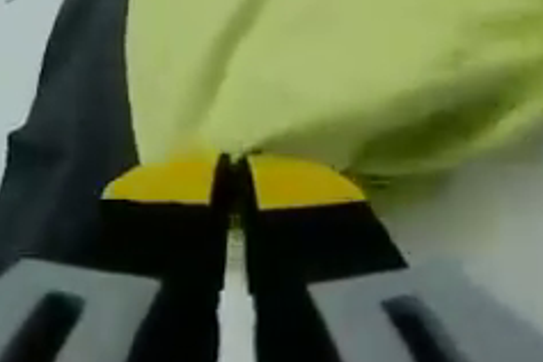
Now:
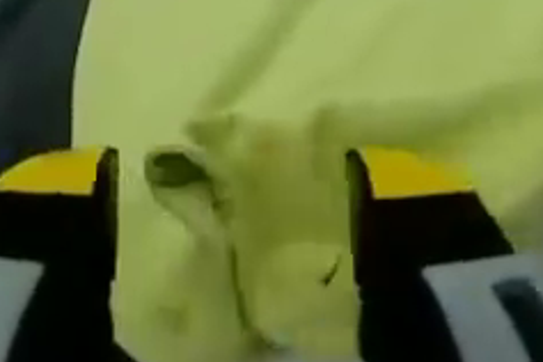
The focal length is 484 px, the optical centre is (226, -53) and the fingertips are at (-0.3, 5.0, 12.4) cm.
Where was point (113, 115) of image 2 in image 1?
[156, 95]
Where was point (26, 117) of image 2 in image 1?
[96, 103]
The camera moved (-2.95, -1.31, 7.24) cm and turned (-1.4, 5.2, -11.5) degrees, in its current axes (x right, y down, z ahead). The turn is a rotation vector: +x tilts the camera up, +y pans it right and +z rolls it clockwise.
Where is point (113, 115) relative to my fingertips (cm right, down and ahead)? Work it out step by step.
In image 1: (156, 95)
Lens distortion: too large to triangulate
Depth by eye ≈ 17.9 cm
Right of the camera ≈ -4.5 cm
Down from the camera ≈ 6.6 cm
Offset = (right, down, depth) − fingertips = (-4.5, 6.6, 17.9) − (-0.3, 5.0, 12.4) = (-4.2, 1.6, 5.5) cm
Would the fingertips close on that exact spot? no
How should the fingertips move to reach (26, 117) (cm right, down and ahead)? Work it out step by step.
In image 1: (96, 103)
Lens distortion: too large to triangulate
Depth by eye ≈ 18.7 cm
Right of the camera ≈ -8.7 cm
Down from the camera ≈ 7.4 cm
Offset = (right, down, depth) − fingertips = (-8.7, 7.4, 18.7) − (-0.3, 5.0, 12.4) = (-8.4, 2.4, 6.3) cm
Would the fingertips close on that exact spot? no
